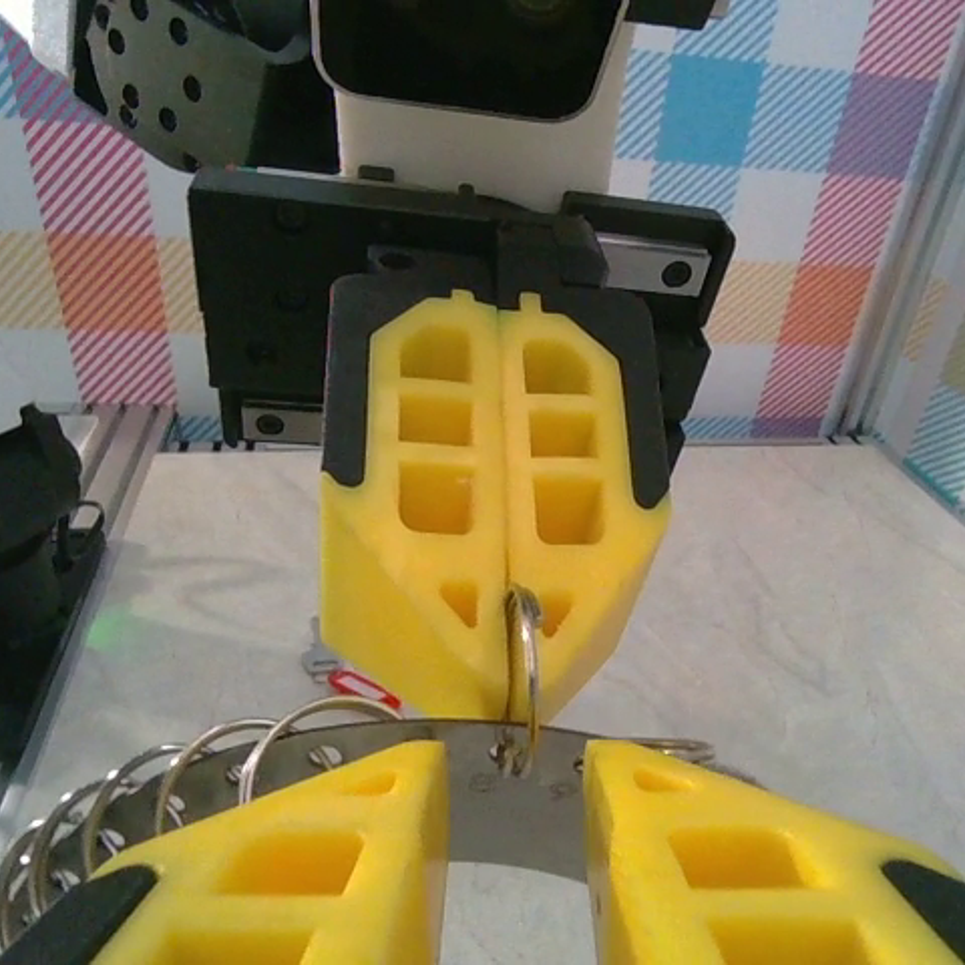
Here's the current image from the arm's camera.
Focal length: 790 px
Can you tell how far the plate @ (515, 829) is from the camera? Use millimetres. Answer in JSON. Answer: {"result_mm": 105}
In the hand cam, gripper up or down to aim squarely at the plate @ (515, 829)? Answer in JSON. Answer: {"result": "down"}
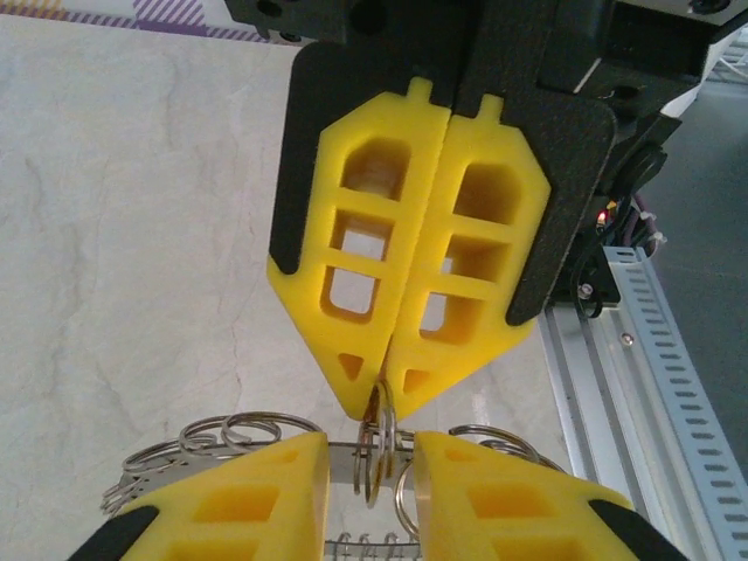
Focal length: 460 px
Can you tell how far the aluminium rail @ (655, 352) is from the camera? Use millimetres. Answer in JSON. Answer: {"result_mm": 382}
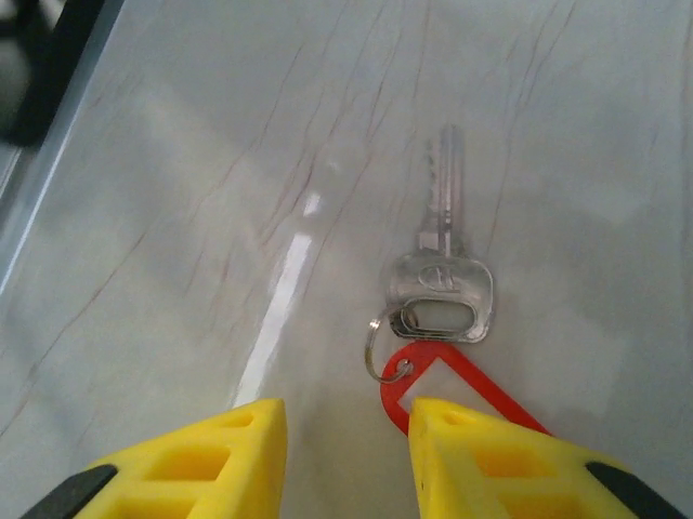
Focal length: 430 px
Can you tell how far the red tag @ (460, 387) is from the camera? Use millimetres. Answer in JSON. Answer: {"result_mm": 94}
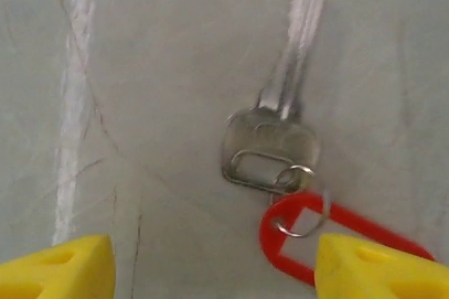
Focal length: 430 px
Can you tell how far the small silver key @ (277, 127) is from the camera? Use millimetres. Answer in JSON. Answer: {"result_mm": 113}
